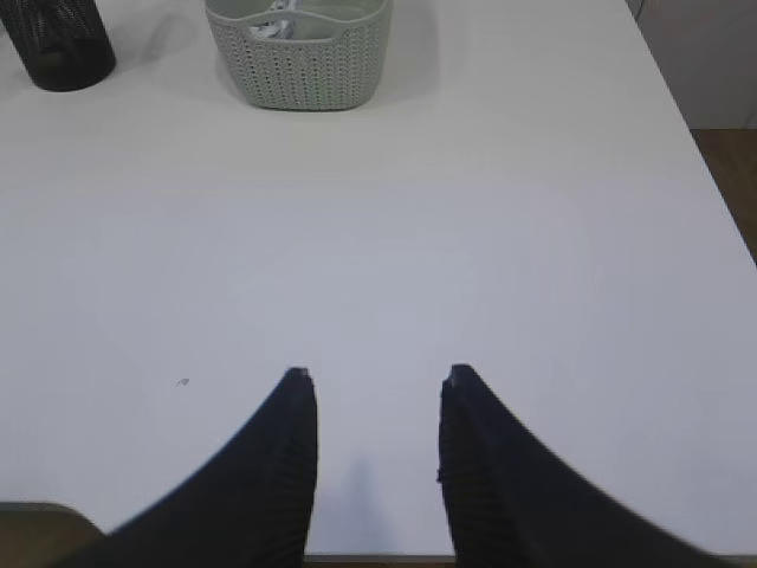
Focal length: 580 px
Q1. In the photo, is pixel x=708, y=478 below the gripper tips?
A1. Yes.

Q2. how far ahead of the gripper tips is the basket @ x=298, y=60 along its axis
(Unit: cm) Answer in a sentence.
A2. It's 40.0 centimeters.

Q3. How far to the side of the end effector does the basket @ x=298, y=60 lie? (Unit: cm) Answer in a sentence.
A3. I'd say 5.5 centimeters to the left.

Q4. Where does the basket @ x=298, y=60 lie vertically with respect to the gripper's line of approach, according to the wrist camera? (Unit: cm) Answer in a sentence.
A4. Offset is 2.6 centimeters up.

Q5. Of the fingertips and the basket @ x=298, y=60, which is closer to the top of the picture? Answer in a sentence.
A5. The basket @ x=298, y=60 is nearer the top of the picture than the fingertips.

